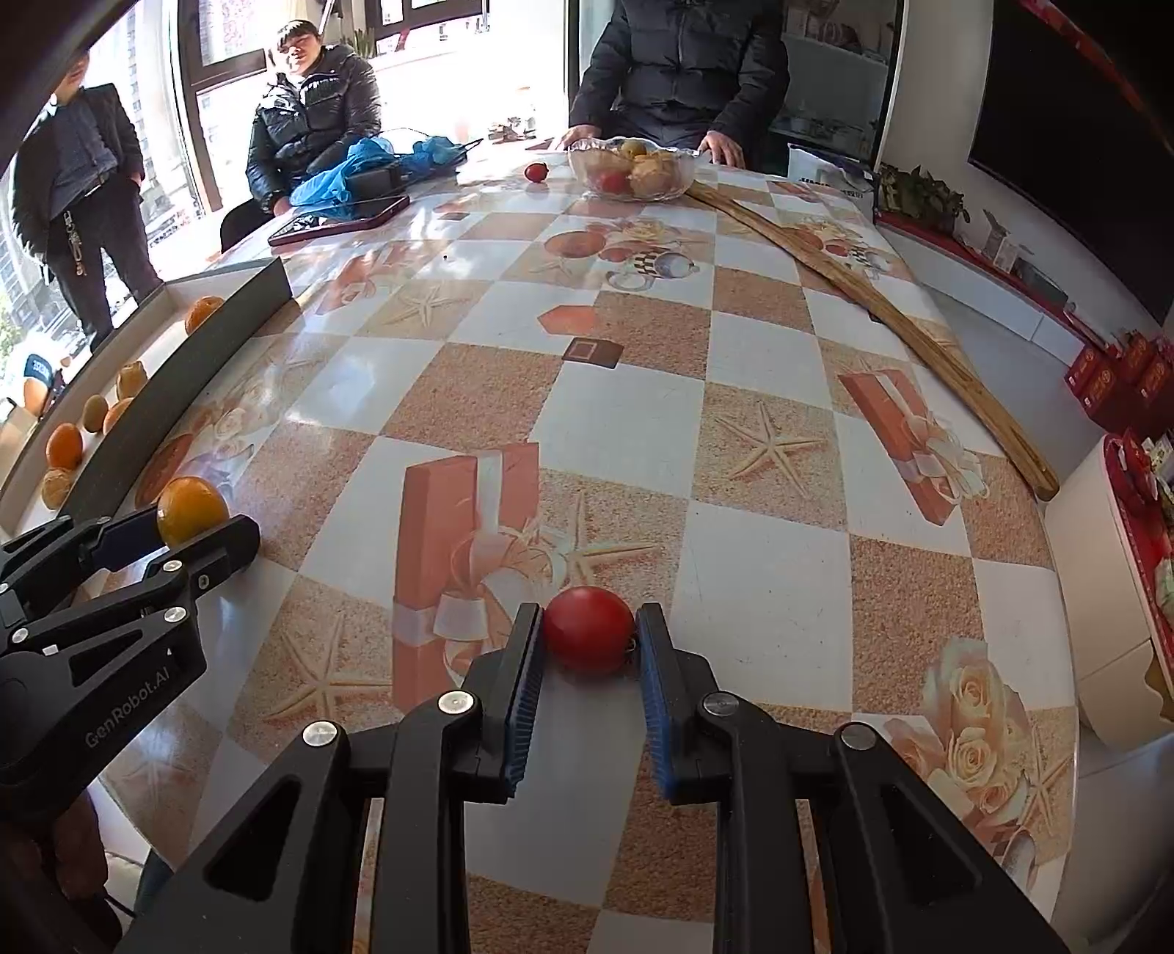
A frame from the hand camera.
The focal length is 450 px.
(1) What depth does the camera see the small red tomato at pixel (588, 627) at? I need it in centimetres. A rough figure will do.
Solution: Around 11cm.
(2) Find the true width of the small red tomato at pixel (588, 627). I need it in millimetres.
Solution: Something like 23mm.
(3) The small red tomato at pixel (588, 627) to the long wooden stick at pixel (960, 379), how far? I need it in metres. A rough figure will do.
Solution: The distance is about 0.25m.
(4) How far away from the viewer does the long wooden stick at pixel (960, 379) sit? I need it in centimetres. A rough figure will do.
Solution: It's 19cm away.
